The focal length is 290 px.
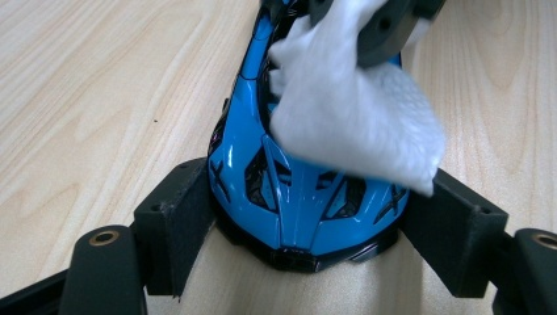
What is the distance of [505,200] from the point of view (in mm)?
106

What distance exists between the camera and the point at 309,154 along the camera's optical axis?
0.215 ft

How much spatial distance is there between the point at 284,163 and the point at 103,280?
0.051 meters

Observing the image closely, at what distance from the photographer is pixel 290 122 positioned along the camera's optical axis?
6.5 centimetres

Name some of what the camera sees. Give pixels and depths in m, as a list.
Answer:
- toy car (302, 202): 0.080 m
- white wipe (355, 118): 0.058 m

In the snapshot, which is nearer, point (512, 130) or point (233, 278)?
point (233, 278)

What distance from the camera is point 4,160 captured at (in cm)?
12.7

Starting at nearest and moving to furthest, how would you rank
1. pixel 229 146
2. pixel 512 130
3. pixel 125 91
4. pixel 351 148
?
pixel 351 148 → pixel 229 146 → pixel 512 130 → pixel 125 91

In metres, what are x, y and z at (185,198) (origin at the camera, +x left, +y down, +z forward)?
(0.023, 0.010, 0.071)

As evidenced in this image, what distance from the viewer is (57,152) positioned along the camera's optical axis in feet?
0.419

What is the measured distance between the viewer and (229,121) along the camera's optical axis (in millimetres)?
89

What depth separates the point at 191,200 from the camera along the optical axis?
0.244ft

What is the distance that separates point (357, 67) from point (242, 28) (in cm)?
11.4

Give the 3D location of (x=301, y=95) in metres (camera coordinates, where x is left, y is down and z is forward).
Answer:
(-0.005, -0.014, 0.063)

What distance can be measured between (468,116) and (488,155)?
2.0 cm

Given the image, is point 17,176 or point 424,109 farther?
point 17,176

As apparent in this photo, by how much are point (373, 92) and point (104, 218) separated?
0.109m

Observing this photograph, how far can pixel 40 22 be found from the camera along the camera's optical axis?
0.573 ft
